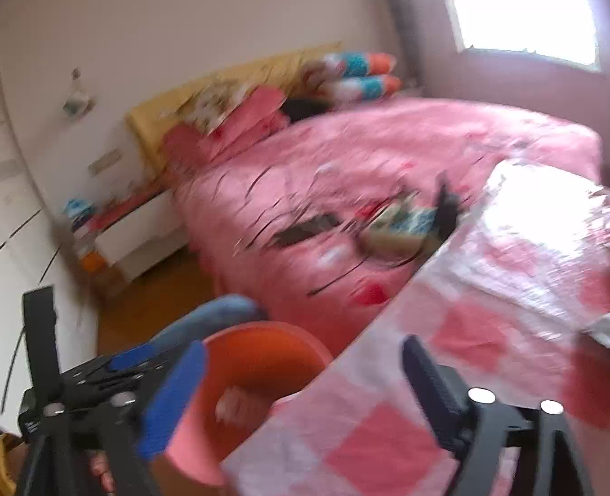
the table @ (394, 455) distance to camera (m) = 0.12
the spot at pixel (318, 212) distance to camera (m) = 0.62
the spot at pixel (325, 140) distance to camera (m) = 1.16
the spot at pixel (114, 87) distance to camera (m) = 1.32
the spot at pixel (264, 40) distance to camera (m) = 1.75
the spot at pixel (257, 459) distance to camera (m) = 0.14
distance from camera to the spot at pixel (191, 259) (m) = 1.64
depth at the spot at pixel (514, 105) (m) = 1.73
